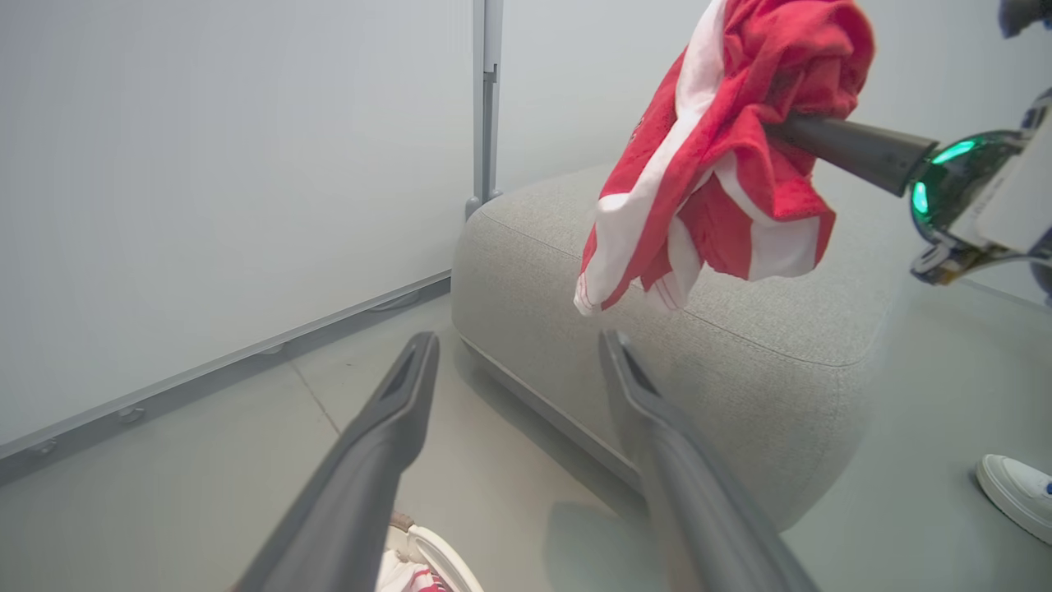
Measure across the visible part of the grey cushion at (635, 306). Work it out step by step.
True span ≈ 51.9 cm
Opposite edges: (456, 256), (873, 373)
Apparent span = √((873 - 456)² + (373 - 256)²) = 433 px
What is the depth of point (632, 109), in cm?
125.7
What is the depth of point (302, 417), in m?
0.661
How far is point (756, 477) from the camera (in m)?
0.372
